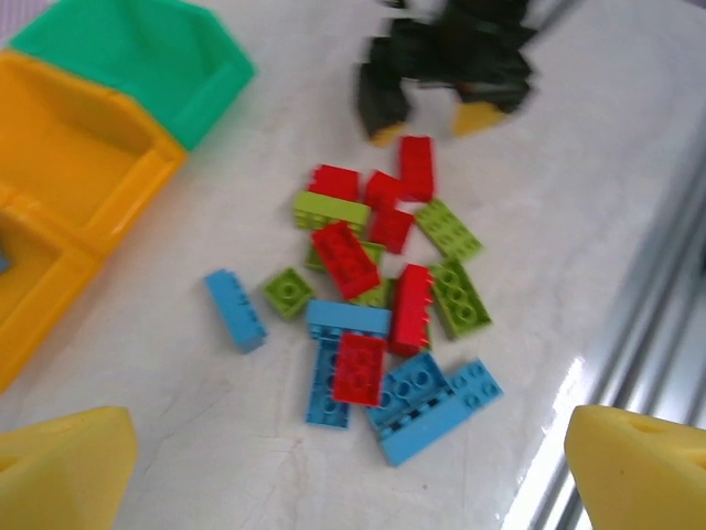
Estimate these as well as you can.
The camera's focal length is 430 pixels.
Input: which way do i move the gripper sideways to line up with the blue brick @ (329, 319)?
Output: Left
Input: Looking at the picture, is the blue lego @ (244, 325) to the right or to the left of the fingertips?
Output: Left
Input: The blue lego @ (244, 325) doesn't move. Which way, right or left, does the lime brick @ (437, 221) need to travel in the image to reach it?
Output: Left
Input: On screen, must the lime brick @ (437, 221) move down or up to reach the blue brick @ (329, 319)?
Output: Down
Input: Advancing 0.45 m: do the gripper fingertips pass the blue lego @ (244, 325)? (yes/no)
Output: Yes
